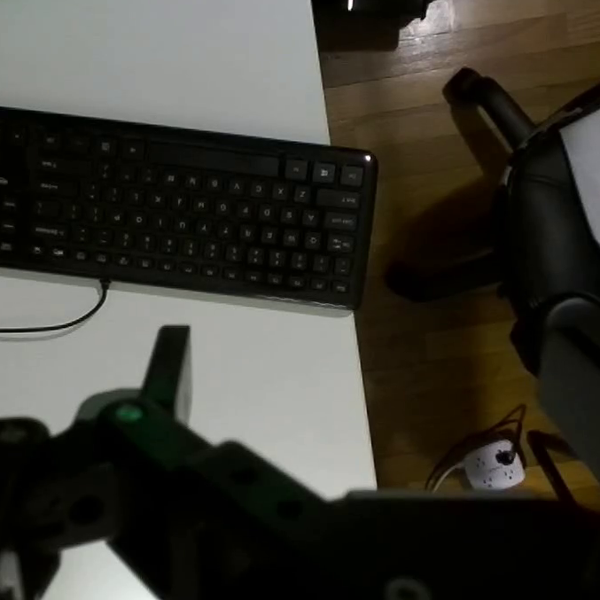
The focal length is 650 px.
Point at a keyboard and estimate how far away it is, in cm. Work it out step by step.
Pixel: (126, 202)
Edge pixels: (102, 278), (121, 121)
Size in pixels = √((121 - 102)² + (278 - 121)²) = 158 px
Actual size ≈ 13.3 cm
Distance = focal length × actual size / size in pixels = 650 × 13.3 / 158 = 54.7 cm
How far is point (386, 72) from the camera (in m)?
1.229
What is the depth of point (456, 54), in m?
1.219
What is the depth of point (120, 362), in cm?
58.8
